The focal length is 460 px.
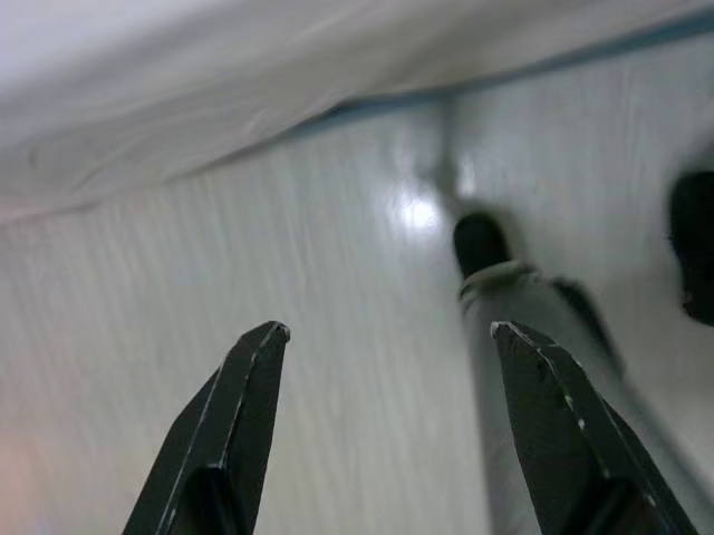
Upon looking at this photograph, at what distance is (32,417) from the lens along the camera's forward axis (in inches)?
35.48

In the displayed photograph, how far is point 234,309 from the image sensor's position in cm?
74.9

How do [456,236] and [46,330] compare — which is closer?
[456,236]

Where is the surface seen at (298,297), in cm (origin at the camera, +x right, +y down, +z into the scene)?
(-9.4, 4.7, 69.2)

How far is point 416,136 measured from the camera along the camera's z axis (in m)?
0.618

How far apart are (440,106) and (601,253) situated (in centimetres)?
28.4

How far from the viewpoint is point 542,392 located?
0.086 metres

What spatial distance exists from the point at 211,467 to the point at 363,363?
0.636m

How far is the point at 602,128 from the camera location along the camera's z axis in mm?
565

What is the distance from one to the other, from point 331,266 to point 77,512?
768 millimetres

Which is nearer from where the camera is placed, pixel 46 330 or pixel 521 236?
pixel 521 236

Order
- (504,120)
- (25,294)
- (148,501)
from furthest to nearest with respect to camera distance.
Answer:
1. (25,294)
2. (504,120)
3. (148,501)

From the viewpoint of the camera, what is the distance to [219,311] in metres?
0.757

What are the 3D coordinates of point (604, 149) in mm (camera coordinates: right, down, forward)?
(307, -146, 569)

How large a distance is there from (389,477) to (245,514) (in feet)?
2.337

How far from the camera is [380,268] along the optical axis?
2.146 ft

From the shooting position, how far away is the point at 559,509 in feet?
0.259

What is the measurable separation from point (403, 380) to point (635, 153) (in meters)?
0.436

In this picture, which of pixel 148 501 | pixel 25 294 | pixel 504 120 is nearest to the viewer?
pixel 148 501

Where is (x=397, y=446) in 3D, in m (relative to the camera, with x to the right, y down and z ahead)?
(0.058, 0.282, 0.708)

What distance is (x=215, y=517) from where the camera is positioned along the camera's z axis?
2.74 inches

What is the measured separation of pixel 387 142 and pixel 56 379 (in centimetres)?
78.1

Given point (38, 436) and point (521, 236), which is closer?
point (521, 236)
